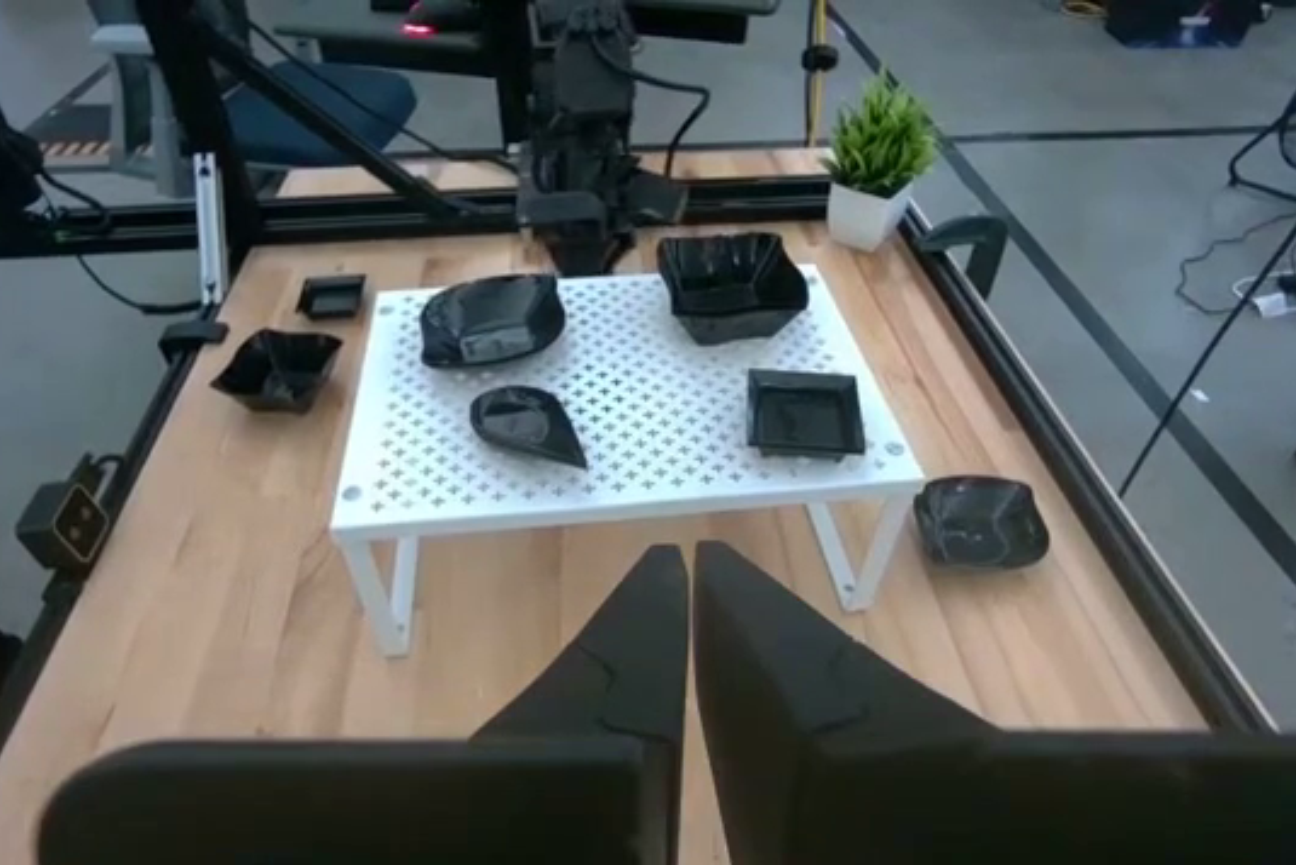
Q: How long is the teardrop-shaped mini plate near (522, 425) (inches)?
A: roughly 2.4 inches
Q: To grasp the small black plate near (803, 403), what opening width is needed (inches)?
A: roughly 2.4 inches
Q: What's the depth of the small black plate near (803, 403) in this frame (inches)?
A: roughly 17.5 inches
